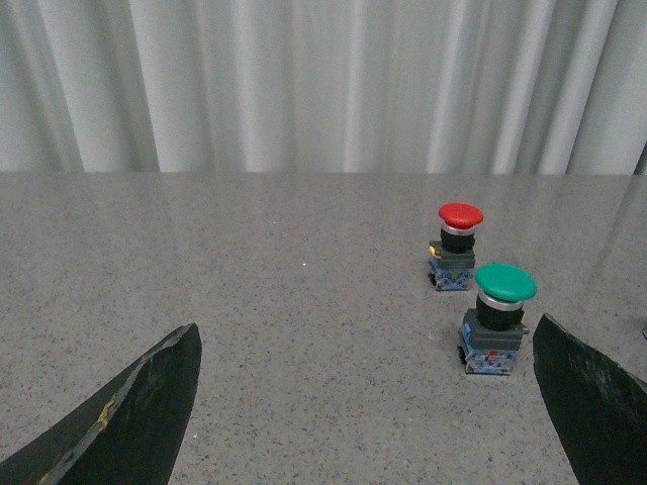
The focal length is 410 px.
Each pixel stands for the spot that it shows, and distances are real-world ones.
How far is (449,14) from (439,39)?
33mm

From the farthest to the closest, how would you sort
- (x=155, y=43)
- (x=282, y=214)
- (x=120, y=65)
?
(x=120, y=65)
(x=155, y=43)
(x=282, y=214)

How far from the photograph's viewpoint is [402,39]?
1.913 feet

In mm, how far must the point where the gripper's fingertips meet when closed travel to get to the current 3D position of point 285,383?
194

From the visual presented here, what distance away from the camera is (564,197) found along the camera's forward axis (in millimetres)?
588

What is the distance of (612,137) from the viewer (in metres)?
0.653

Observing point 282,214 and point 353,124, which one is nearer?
point 282,214

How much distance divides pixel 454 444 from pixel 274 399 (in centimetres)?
11.5

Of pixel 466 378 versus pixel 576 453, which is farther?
pixel 466 378

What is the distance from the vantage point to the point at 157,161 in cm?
65.7

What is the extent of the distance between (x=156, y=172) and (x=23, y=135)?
20.8 cm

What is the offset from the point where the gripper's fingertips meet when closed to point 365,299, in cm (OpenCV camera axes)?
(2.9, 2.5, 26.2)

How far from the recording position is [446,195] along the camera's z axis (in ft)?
1.927

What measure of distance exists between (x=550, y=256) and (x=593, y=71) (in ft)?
1.169

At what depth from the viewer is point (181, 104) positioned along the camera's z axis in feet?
2.007

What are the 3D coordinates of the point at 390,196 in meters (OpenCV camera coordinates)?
(0.097, -0.075, 0.581)

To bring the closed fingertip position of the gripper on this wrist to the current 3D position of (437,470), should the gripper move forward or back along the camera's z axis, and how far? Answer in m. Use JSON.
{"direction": "forward", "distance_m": 0.124}

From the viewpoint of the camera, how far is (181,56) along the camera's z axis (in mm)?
583

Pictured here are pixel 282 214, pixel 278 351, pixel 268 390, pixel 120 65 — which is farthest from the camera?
pixel 120 65

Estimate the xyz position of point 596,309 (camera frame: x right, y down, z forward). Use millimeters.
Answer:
(244, 55, 357)

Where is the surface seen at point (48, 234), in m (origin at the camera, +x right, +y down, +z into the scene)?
(-0.321, -0.016, 0.466)

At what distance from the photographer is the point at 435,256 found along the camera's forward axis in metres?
0.369

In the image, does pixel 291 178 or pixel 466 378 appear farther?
pixel 291 178

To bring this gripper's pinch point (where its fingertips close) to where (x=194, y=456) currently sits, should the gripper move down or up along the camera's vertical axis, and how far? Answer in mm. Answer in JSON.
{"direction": "down", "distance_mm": 98}

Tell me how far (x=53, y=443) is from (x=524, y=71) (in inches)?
27.48

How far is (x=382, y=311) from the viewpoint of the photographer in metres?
0.348

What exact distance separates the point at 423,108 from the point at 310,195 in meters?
0.228
